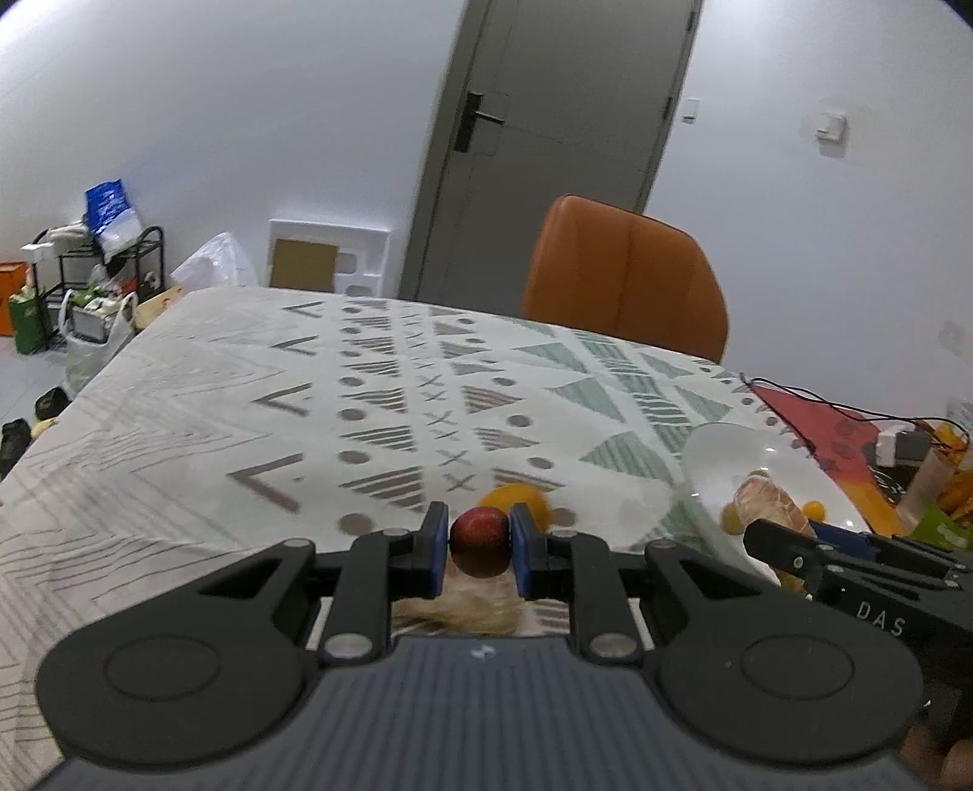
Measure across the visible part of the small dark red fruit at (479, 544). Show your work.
True span: about 2.1 cm
Edge pixels: (479, 507), (479, 577)
Apparent span = 577 - 507 = 70 px
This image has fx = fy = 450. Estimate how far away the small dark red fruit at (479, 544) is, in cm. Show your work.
Distance = focal length * true span / apparent span = 450 * 2.1 / 70 = 13.5 cm
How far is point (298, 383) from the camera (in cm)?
32.6
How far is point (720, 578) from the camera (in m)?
0.078
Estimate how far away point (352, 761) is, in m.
0.037
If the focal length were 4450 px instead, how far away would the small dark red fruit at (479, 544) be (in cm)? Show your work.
Distance = focal length * true span / apparent span = 4450 * 2.1 / 70 = 133.5 cm
